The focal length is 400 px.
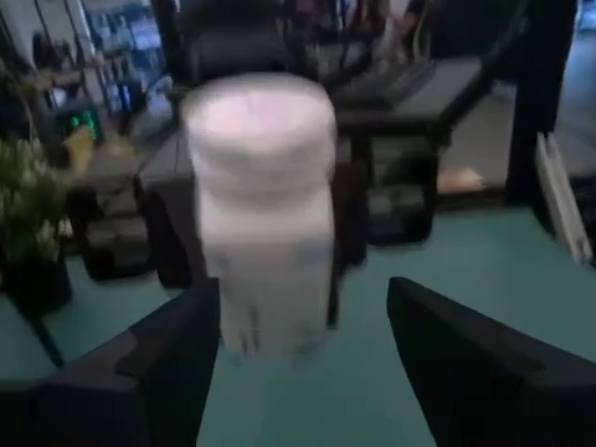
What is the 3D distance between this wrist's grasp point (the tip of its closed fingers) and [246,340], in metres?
0.03

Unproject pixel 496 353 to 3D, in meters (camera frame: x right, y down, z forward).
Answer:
(0.032, 0.021, 0.067)

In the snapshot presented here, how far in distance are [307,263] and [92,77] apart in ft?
15.36

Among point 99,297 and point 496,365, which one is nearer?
point 496,365

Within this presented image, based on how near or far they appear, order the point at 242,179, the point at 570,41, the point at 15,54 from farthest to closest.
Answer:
1. the point at 15,54
2. the point at 570,41
3. the point at 242,179

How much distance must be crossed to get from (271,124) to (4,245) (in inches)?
15.29

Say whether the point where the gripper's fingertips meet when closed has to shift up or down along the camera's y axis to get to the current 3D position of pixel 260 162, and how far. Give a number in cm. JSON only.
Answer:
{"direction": "up", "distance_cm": 3.6}

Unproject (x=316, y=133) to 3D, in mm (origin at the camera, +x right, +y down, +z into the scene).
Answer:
(4, -23, 106)

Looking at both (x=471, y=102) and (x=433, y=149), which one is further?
(x=471, y=102)

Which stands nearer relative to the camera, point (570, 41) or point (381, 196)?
point (381, 196)

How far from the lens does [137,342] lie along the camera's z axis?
2.66 inches

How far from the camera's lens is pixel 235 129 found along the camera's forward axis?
104 millimetres

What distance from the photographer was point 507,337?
73 millimetres

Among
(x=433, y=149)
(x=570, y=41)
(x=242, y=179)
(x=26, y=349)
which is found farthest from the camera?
(x=570, y=41)

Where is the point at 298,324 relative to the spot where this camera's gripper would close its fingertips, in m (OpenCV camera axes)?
(-0.002, 0.012, 0.017)

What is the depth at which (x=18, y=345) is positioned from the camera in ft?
1.36

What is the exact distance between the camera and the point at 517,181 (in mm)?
539

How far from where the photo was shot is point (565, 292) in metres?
0.40

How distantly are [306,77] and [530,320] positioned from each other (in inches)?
12.40

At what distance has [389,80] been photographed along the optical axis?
1.03 m

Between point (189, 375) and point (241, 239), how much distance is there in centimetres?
4.0

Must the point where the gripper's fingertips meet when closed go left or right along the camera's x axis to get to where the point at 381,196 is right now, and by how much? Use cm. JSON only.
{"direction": "right", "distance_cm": 4.0}

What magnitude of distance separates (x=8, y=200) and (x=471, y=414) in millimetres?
433

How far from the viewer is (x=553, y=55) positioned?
0.46 meters

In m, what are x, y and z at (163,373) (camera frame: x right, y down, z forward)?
(-0.022, 0.025, 0.064)

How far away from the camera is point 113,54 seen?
407.9 cm

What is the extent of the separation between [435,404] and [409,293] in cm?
2.4
